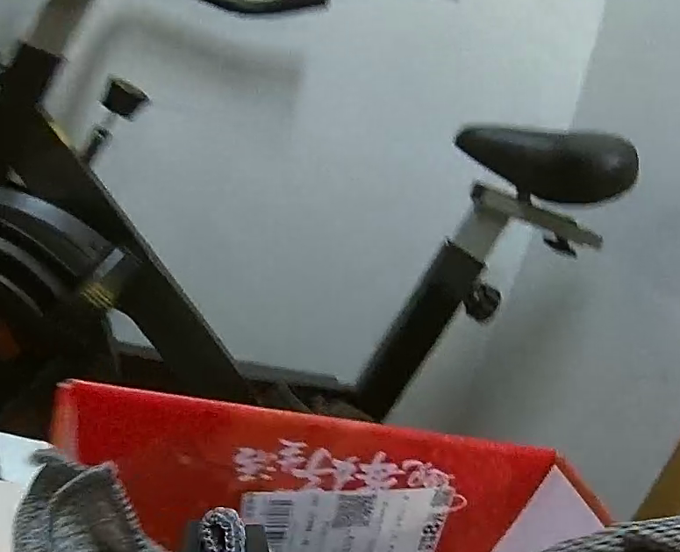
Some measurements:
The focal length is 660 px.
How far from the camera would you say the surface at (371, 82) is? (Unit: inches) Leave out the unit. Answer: 41.2
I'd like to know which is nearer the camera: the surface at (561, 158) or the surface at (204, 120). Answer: surface at (561, 158)
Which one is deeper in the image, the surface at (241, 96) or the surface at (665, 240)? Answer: surface at (241, 96)
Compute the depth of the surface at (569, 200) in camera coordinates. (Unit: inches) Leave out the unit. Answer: 31.1
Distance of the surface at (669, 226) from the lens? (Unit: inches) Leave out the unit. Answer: 32.6
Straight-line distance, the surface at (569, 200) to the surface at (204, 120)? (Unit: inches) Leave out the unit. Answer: 22.3
